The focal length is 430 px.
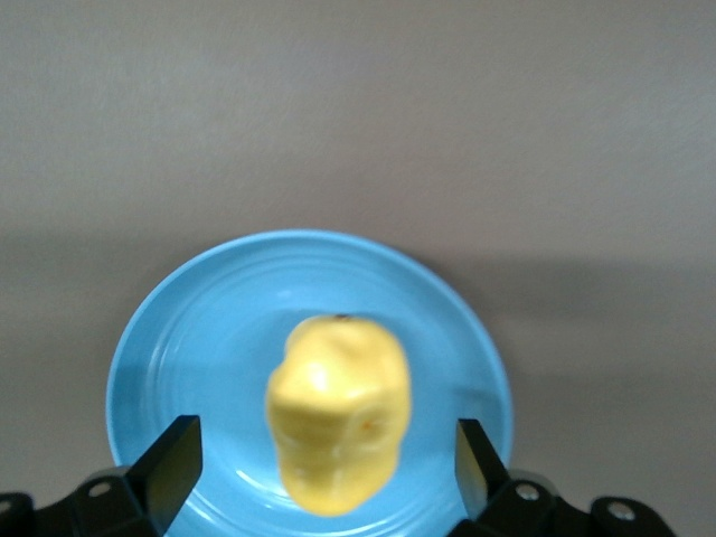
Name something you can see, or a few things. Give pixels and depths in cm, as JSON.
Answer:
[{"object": "plate", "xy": [191, 336], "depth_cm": 22.0}, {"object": "potato", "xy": [338, 407], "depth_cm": 17.4}]

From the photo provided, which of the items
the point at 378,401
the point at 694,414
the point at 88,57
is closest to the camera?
the point at 378,401

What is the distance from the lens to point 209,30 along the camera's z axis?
0.655 feet

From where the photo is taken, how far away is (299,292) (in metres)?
0.22

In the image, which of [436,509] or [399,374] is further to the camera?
[436,509]

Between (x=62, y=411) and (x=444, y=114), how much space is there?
0.26 meters

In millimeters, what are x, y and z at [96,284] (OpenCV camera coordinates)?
(-138, 8, 225)

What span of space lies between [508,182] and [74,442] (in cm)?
27.5

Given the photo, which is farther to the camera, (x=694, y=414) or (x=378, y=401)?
(x=694, y=414)

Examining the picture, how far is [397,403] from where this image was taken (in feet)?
0.60

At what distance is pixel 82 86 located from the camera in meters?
0.21

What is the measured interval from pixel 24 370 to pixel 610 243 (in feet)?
1.04

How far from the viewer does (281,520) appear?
24.2 cm

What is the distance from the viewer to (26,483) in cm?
25.0

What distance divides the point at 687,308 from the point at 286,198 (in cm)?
20.9

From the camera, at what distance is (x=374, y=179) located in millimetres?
210

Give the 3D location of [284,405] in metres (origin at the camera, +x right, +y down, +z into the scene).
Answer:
(-0.031, 0.055, 0.177)

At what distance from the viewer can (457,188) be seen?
210 mm
